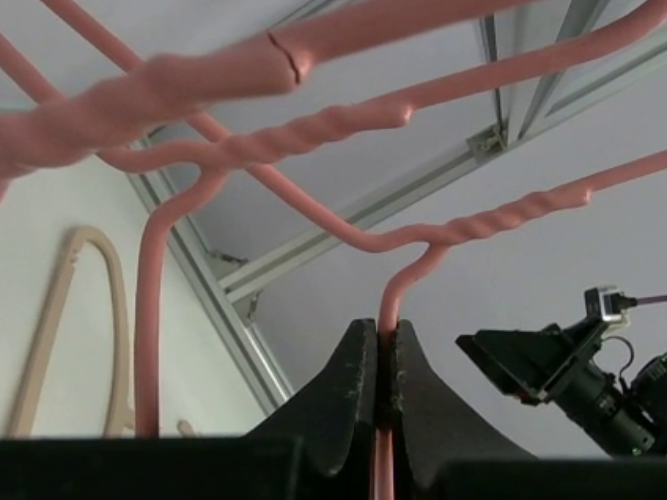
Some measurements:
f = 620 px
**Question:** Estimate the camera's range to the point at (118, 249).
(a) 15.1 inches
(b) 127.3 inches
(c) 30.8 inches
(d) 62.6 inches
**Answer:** (c) 30.8 inches

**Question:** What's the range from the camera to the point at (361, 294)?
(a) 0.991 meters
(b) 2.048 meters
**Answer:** (a) 0.991 meters

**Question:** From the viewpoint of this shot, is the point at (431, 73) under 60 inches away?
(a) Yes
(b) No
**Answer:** (a) Yes

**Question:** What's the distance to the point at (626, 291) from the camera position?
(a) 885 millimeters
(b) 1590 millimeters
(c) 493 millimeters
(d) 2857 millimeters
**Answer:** (a) 885 millimeters

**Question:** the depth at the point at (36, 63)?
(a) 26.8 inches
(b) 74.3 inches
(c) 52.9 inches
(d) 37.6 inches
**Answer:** (a) 26.8 inches

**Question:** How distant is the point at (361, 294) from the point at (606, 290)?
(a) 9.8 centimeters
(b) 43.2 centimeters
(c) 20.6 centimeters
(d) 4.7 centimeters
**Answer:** (b) 43.2 centimeters

